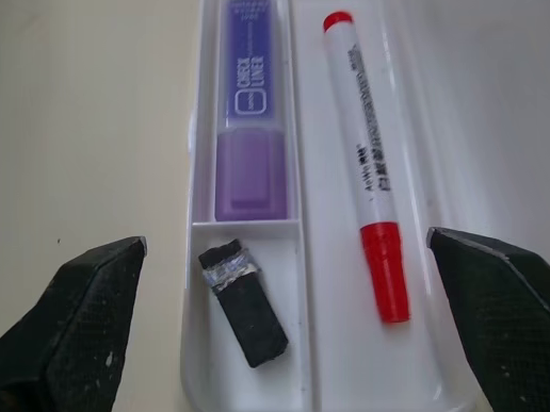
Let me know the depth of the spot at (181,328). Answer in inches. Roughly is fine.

around 5 inches

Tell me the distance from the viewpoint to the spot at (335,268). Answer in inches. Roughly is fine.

around 6 inches

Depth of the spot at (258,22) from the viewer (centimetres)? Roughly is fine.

around 18 centimetres

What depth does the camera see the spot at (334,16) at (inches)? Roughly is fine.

around 7 inches

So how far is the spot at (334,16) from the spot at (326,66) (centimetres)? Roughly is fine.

around 2 centimetres

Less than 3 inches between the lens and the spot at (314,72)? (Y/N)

N

